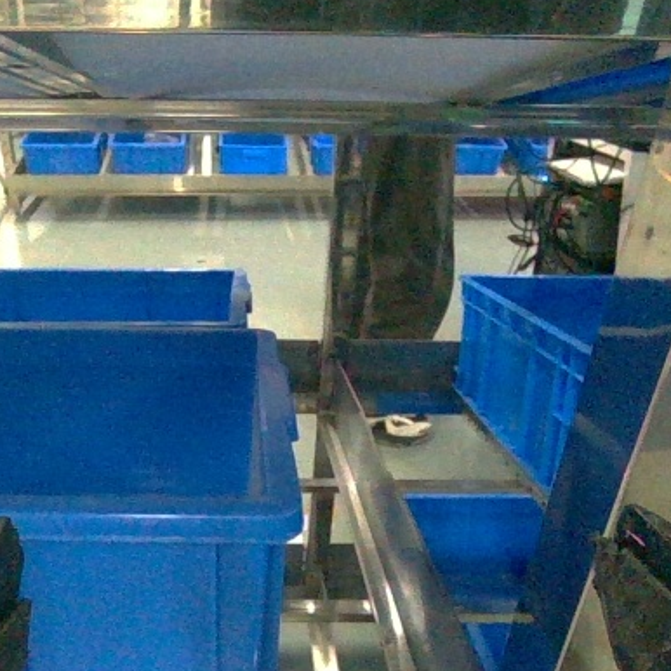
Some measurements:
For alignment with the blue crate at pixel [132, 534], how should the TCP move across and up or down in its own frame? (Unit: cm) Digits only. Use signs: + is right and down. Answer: (-6.3, 15.0)
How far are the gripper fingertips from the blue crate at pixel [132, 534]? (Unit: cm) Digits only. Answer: 23.2
